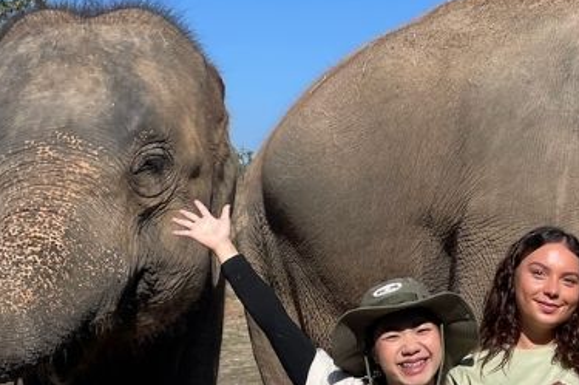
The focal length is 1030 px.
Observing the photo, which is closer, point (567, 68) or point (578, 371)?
point (578, 371)

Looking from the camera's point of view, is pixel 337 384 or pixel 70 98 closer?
pixel 337 384

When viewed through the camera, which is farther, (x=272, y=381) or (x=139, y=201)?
(x=272, y=381)

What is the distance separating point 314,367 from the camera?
92.4 inches

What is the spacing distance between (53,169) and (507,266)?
130 cm

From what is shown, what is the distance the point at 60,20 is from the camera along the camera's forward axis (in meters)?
3.63

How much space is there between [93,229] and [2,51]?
930 mm

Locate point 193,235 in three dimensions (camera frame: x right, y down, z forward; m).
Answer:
(-0.25, 0.11, 2.76)

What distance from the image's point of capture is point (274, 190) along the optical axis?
5.25m

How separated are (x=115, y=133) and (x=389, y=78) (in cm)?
201

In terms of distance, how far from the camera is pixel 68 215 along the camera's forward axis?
2796mm

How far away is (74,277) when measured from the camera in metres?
2.69

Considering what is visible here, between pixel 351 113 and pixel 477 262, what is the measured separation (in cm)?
113

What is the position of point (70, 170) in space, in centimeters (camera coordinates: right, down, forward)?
(-60, -6, 293)

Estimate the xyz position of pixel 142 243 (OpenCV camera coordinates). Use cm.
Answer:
(-45, 16, 322)

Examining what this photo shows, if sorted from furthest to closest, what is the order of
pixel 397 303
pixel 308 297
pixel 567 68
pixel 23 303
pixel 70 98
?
pixel 308 297 > pixel 567 68 > pixel 70 98 > pixel 23 303 > pixel 397 303

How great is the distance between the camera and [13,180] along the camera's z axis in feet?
9.44

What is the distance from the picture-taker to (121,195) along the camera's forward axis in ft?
10.0

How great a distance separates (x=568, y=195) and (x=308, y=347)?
185 cm

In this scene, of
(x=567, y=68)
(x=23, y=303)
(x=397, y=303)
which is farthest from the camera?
(x=567, y=68)

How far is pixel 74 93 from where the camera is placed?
10.4 feet

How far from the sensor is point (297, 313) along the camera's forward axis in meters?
5.35

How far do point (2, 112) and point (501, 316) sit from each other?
1.63 metres
